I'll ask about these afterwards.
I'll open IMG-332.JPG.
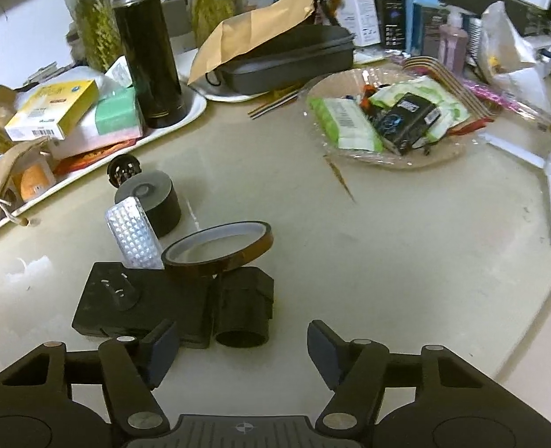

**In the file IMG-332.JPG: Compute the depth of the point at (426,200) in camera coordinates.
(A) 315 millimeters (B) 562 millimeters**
A

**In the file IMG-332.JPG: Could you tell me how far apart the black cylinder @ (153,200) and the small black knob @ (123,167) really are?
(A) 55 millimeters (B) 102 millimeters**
B

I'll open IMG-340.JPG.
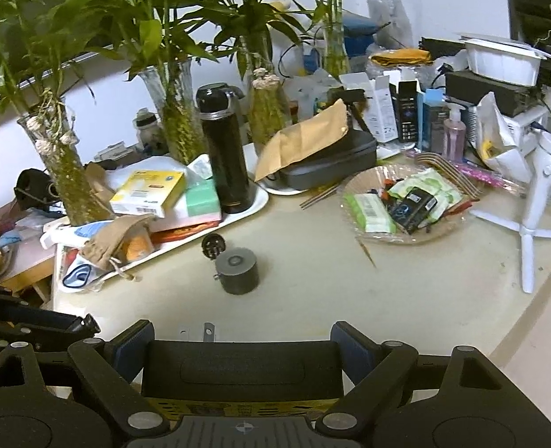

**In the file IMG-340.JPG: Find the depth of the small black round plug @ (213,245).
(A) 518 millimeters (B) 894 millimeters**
A

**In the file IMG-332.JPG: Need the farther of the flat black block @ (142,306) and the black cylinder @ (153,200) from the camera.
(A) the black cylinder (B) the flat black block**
A

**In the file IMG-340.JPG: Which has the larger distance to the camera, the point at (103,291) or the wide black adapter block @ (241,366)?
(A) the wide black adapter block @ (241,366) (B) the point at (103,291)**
B

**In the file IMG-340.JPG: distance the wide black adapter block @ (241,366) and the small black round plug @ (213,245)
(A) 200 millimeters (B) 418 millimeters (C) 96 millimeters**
B

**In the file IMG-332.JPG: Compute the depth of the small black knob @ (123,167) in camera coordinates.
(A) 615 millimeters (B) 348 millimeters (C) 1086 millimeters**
B

